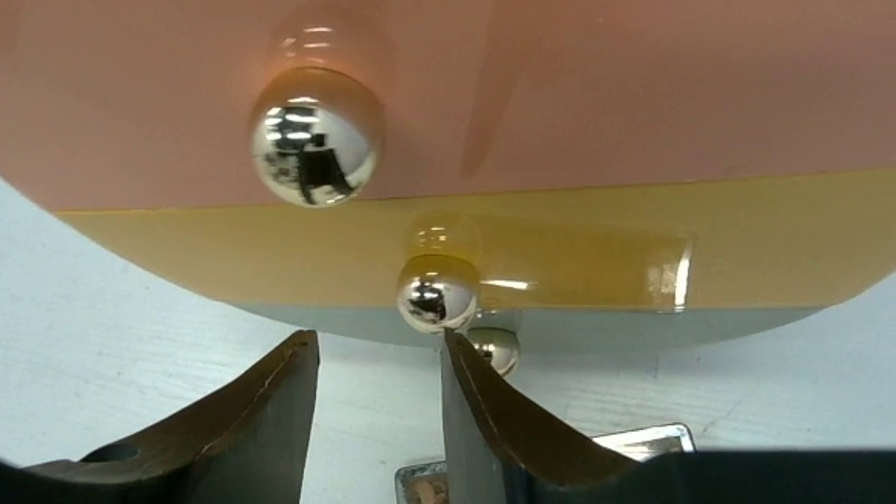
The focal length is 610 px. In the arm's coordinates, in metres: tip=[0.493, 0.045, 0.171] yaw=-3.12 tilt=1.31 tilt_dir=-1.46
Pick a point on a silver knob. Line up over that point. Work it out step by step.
Silver knob: pixel (318, 124)
Going straight down, the gripper lands at: (495, 436)
Gap right in the image ≈ 0.015 m (as if seen from straight overhead; perspective puts the point's pixel left of the landing spot)
Gap up in the image ≈ 0.016 m
Image right, in the arm's axes = (cos(yaw), sin(yaw)) = (cos(-3.12), sin(-3.12)) = (-1.000, -0.022)
Image up, in the arm's axes = (-sin(yaw), cos(yaw)) = (0.022, -1.000)
Move = gap right · image right + gap up · image up = 0.015 · (-1.000, -0.022) + 0.016 · (0.022, -1.000) = (-0.015, -0.016) m
New position = tip + move = (0.493, 0.045) + (-0.015, -0.016) = (0.478, 0.029) m
Distance to move = √((-0.015)² + (-0.016)²) = 0.022 m
Lined up before the move (within 0.02 m)? 0.022 ≥ 0.02, so no
